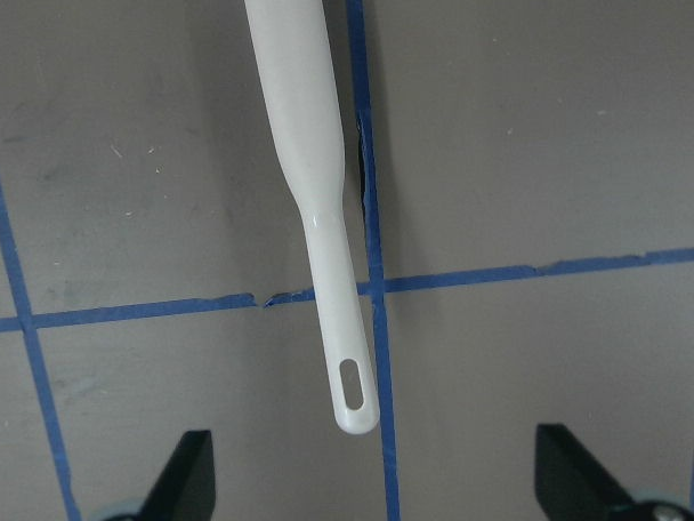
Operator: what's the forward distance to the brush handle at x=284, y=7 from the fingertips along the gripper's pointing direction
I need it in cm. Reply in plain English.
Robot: Still 12.6 centimeters.
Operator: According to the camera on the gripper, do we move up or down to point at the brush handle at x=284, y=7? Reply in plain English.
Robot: Direction: up.
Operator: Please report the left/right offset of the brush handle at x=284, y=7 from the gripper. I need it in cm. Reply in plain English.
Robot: 3.7 centimeters to the left, roughly.
